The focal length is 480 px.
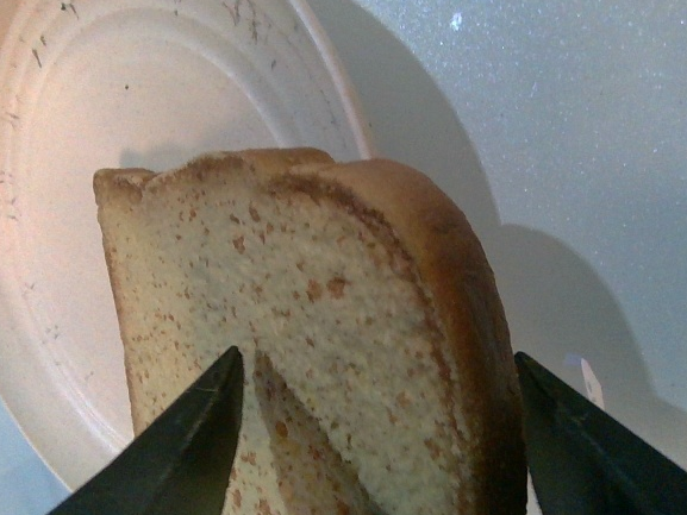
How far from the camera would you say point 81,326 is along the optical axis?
20.8 cm

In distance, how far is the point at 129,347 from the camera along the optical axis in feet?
0.53

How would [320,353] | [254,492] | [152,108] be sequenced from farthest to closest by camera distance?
[152,108]
[254,492]
[320,353]

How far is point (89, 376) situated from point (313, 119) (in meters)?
0.16

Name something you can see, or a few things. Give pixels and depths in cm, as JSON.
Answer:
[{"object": "slice", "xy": [333, 350], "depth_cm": 8.6}]

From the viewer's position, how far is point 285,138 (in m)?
0.14

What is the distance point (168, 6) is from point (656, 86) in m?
0.13

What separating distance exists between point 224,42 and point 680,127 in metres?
0.12

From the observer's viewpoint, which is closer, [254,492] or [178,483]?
[178,483]

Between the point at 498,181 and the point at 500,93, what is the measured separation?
0.069ft

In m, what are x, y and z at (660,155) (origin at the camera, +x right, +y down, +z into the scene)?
(0.068, -0.022, 0.102)

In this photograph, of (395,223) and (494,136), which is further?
(494,136)

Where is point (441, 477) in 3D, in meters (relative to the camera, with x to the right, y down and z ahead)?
(0.015, 0.034, 0.073)

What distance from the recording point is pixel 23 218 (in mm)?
209

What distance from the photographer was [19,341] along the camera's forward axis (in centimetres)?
21.7

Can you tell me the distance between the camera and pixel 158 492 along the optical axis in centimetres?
6.2

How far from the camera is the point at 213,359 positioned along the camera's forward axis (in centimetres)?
11.9

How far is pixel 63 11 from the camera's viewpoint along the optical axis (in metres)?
0.16
